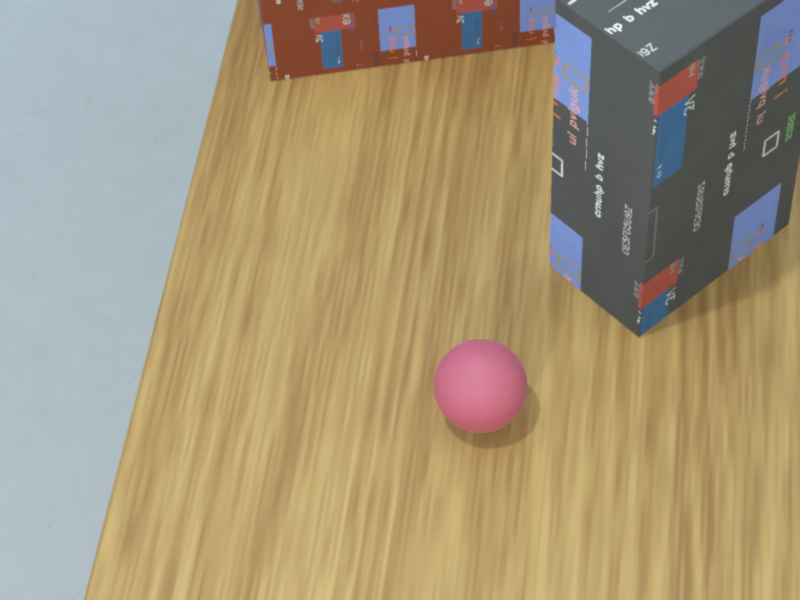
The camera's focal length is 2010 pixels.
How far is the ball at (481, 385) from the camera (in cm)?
84.3
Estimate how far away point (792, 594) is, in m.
0.804
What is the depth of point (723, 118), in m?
0.821
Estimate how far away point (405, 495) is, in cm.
84.2
